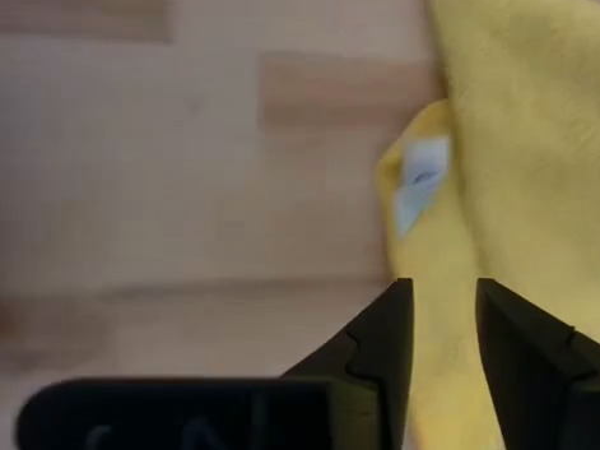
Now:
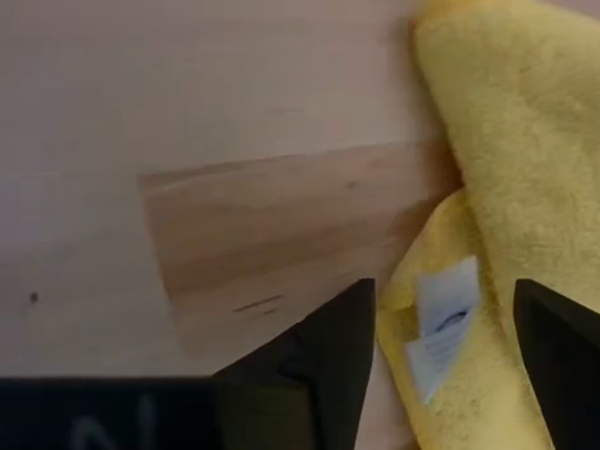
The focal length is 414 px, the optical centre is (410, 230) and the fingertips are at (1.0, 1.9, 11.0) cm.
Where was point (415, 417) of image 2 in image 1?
[391, 242]
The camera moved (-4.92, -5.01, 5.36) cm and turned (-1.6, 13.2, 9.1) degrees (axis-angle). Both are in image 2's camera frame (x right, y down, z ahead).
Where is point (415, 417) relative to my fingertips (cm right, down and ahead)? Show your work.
Same point in image 1: (391, 242)
Lens distortion: small
Without the rotation = (391, 242) rotated by (1.6, -13.2, -9.1) degrees = (294, 241)
Disparity in y = 241 - 417 = -176 px
Pixels from centre = 241 - 230 = 11 px
Depth = (focal length * move down - pixels from centre * move ahead) / disparity = (414 * (-5.01) - 11 * 5.36) / (-176) = (-2074.14 - 58.96) / (-176) = -2133.1 / (-176) = 12.1 cm
Right of the camera = (x - centre x) * depth / focal length = (415 - 410) * 12.1 / 414 = 0.1 cm
Down from the camera = (y - centre y) * depth / focal length = (417 - 230) * 12.1 / 414 = 5.5 cm
From the fingertips = (right, down, depth) - fingertips = (0.1, 5.5, 12.1) - (1.0, 1.9, 11.0) = (-0.9, 3.6, 1.1) cm
Between the fingers? no
